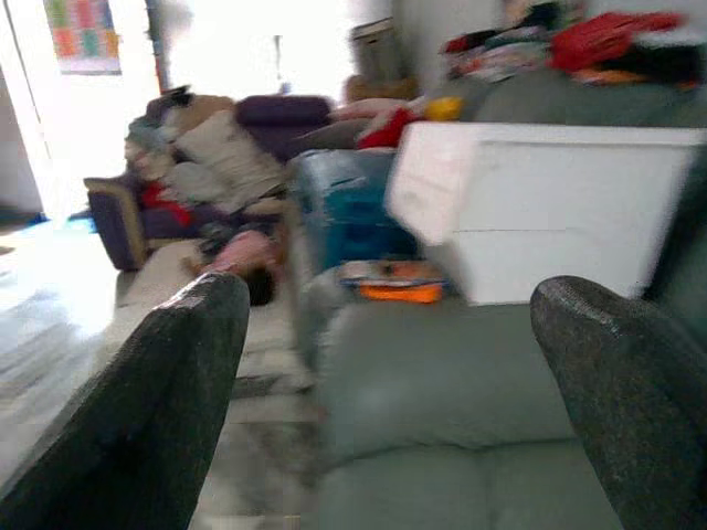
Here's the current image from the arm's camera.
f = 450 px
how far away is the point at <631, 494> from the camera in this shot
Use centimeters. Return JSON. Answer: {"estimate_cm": 7.1}
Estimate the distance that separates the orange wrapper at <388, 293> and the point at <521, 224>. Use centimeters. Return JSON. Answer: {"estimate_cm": 23.5}
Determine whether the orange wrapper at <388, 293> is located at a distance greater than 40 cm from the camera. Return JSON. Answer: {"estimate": true}
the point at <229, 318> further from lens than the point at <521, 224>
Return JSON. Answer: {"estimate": false}
